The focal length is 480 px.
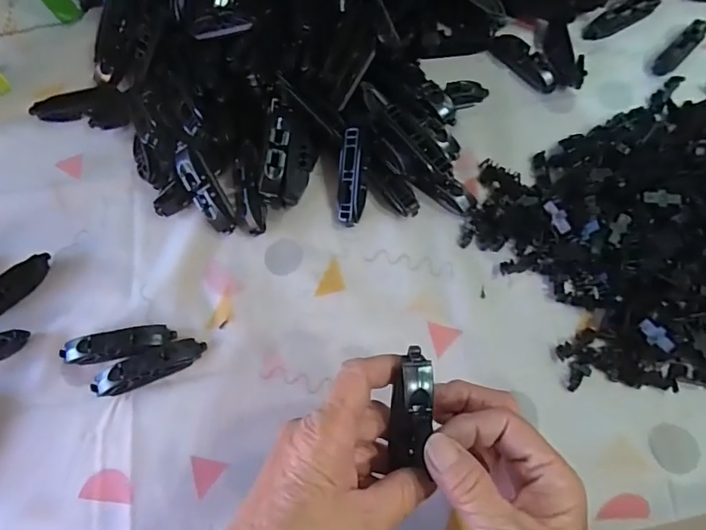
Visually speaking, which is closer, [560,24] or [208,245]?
[208,245]

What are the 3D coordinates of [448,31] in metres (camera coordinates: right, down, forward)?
(0.091, -0.222, 0.461)

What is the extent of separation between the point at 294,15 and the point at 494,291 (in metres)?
0.280

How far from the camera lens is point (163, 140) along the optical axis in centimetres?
39.6

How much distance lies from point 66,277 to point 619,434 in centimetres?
43.3

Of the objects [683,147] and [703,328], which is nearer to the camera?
[703,328]

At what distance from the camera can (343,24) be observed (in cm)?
41.6

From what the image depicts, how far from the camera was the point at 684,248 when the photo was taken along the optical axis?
35.4cm

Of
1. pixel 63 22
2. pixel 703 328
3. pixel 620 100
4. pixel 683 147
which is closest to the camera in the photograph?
pixel 703 328

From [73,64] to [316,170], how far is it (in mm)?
280

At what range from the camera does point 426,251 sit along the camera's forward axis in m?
0.387

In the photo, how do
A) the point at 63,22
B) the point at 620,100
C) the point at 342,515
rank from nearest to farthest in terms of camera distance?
the point at 342,515 → the point at 620,100 → the point at 63,22

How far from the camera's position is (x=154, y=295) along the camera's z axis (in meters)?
0.382

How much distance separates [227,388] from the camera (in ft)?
1.165

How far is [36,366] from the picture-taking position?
0.365 meters

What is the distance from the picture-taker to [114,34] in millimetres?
459

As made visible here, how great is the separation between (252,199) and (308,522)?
9.81 inches

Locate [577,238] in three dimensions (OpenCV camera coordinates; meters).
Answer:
(0.174, -0.020, 0.375)

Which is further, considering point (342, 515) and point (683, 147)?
point (683, 147)

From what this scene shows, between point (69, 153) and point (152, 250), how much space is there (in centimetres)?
13.2

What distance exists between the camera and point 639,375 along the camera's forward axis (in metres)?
0.344

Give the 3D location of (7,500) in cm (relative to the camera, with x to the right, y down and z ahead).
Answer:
(-23.7, 16.2, 33.2)

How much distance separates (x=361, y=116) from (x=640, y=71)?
0.264 meters
